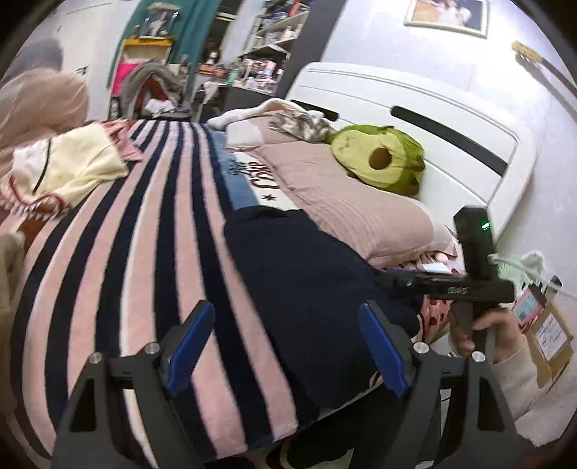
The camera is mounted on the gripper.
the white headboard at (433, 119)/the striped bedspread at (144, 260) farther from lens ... The white headboard
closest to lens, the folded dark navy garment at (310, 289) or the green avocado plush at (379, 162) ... The folded dark navy garment
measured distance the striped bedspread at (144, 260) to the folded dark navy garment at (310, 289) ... 22.9 cm
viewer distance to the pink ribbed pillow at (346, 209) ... 45.3 cm
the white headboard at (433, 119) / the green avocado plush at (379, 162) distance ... 32.0 cm
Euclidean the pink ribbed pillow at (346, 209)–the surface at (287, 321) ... 30.7 cm
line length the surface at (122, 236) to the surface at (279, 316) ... 27.3 cm
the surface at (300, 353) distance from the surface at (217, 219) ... 30.1 cm
